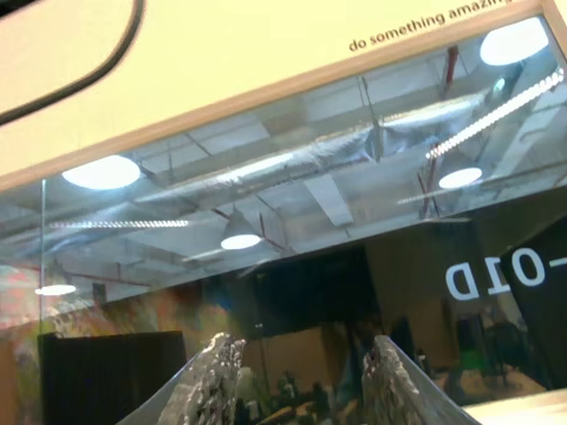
Between the surface at 123,165 and the surface at 272,77, the one that lies farther from the camera is the surface at 123,165.
Seen from the camera, the surface at 306,253 lies at a depth of 1.011 m.
The camera sees the surface at 271,350 at a depth of 0.969 m.
The distance separating the surface at 328,358 and the surface at 271,350 is roughly 0.150 m.
The Euclidean distance from the surface at 306,253 to the surface at 286,322 measures 0.185 m.
The z-distance from the camera to the surface at 286,322 is 0.977 m.
